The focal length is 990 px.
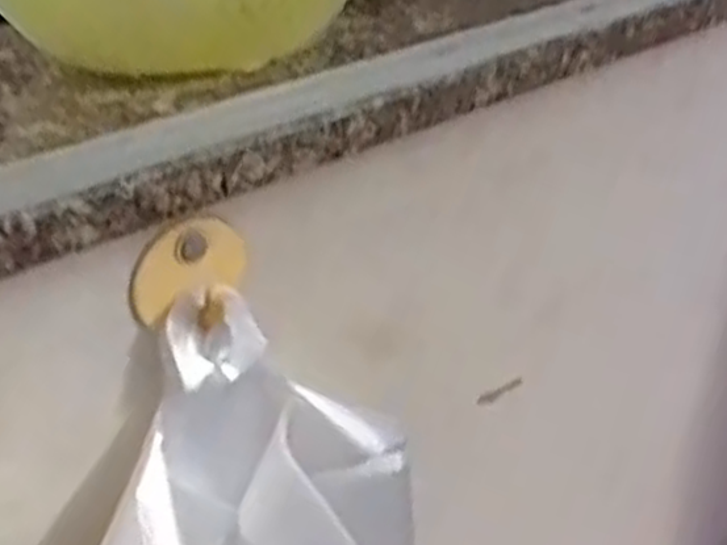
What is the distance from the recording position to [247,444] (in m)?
0.449

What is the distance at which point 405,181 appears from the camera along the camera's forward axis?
0.534 meters

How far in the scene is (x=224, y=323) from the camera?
0.399 meters

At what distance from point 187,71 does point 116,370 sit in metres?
0.123

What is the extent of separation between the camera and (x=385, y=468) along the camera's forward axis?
49.6 centimetres

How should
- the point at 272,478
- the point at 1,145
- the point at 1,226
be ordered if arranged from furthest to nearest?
1. the point at 272,478
2. the point at 1,145
3. the point at 1,226

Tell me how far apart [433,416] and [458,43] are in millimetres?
410

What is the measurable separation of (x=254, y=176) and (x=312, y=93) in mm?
41

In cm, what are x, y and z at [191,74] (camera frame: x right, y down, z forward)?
(-6.8, -7.8, 38.7)

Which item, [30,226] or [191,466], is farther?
[191,466]

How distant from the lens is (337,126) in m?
0.361

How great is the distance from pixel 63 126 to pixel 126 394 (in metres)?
0.115

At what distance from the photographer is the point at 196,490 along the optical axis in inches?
17.76

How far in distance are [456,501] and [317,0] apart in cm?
51.6

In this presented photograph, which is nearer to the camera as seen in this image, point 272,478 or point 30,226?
point 30,226

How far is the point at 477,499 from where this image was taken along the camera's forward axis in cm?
81.2

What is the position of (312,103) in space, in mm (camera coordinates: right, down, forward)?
(-19, -62, 357)

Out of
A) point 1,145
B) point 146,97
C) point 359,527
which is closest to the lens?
point 1,145

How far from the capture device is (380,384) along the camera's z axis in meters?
0.500

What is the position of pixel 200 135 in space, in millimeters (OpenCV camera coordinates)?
(-56, -47, 336)

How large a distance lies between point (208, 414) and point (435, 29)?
0.200 meters

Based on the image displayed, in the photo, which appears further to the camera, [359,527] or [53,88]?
[359,527]

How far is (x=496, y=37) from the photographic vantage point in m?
0.416
